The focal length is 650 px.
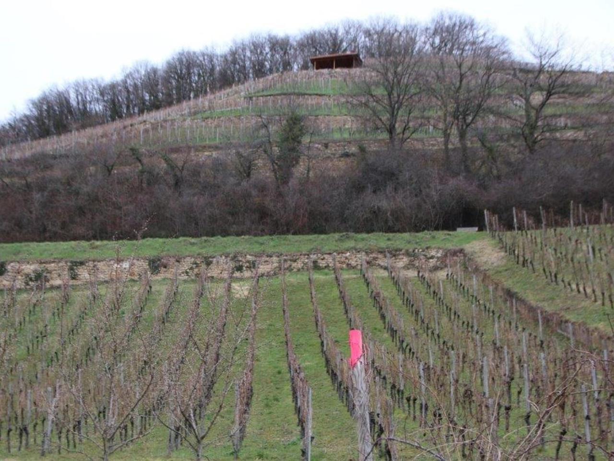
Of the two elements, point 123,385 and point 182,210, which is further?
point 182,210

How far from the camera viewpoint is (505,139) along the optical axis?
36.5 meters

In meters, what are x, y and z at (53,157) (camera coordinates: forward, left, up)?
(42.84, 16.72, 4.82)

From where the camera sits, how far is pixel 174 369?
998 cm

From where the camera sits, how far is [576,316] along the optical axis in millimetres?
16516

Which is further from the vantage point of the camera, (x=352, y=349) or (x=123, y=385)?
(x=123, y=385)

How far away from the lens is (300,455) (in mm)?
11289

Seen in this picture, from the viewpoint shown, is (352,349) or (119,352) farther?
(119,352)

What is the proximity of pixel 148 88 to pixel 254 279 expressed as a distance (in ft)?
174

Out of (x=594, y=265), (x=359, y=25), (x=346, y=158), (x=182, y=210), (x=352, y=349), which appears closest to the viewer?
(x=352, y=349)

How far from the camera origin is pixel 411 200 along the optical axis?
3172 centimetres

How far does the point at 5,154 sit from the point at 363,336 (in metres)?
41.1

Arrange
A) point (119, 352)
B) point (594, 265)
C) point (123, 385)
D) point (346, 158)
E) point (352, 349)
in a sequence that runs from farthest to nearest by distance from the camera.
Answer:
point (346, 158), point (594, 265), point (123, 385), point (119, 352), point (352, 349)

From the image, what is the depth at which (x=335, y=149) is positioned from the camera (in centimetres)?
4091

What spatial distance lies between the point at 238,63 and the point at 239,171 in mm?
38469

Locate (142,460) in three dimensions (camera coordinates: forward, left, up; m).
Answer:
(11.30, 2.87, -4.01)

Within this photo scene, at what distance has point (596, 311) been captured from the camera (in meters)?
16.2

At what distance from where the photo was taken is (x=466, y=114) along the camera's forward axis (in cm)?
3716

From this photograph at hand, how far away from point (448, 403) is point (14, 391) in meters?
10.0

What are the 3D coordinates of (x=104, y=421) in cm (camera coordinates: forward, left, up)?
(1062, 332, -313)

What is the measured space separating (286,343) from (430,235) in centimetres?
1078

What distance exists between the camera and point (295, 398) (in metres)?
14.2

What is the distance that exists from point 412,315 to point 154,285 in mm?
9879
